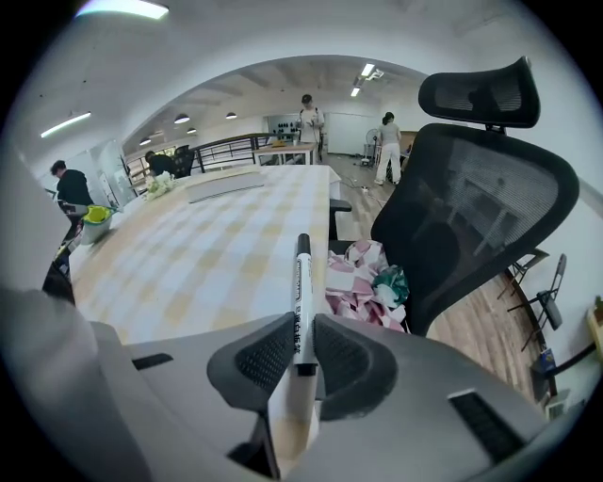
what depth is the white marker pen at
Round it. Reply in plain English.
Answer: As far as I can tell, the white marker pen is 13 cm from the camera.
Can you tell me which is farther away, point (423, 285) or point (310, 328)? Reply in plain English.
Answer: Out of point (423, 285) and point (310, 328), the one further from the camera is point (423, 285).
